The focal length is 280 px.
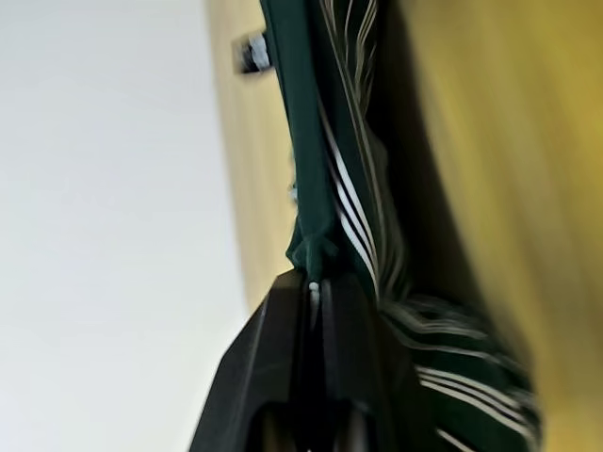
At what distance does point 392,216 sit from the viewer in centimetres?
14.2

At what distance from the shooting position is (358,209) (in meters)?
0.101

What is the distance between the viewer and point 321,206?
0.097m

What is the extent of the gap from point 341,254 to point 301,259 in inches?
0.54

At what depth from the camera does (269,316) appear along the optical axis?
0.067 metres

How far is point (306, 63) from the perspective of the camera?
0.354 ft

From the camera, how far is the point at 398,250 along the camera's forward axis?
0.151 metres

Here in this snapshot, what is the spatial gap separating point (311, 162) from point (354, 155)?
17 millimetres

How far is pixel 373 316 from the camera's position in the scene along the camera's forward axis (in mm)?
68

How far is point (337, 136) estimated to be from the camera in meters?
0.105

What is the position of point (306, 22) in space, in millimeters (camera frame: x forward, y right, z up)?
(107, 0, 83)

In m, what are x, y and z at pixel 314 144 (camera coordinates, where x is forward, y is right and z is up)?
(0.103, 0.003, 0.037)

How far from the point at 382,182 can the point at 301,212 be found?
0.161ft

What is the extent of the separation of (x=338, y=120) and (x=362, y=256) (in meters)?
0.052

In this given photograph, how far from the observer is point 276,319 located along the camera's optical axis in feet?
0.216

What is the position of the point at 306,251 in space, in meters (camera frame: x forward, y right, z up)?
(0.089, 0.000, -0.002)

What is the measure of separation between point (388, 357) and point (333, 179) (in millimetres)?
63
